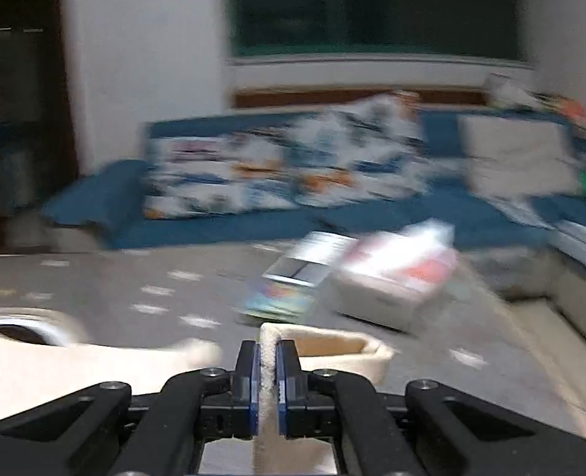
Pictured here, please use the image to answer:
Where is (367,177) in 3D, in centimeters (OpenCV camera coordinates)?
(33.6, -27.2, 203.5)

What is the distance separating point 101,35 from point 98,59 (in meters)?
0.13

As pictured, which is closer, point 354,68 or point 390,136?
point 390,136

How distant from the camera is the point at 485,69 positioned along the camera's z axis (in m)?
2.72

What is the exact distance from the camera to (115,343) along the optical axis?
0.45m

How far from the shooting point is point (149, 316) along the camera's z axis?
507 millimetres

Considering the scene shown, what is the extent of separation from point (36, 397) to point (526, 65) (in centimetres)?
343.1

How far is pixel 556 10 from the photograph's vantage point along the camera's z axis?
2.34 m

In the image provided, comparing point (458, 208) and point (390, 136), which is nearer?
point (458, 208)

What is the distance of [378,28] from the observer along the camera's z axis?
2792mm

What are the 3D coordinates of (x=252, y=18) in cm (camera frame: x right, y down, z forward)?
(-24.7, -142.4, 270.6)

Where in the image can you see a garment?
(327, 350)

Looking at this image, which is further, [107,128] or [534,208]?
[107,128]

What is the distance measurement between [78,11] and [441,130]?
1972 millimetres

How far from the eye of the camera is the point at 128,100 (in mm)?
2164

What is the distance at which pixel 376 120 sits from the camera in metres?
2.06

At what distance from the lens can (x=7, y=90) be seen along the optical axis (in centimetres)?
294.5

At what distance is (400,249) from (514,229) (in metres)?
1.37
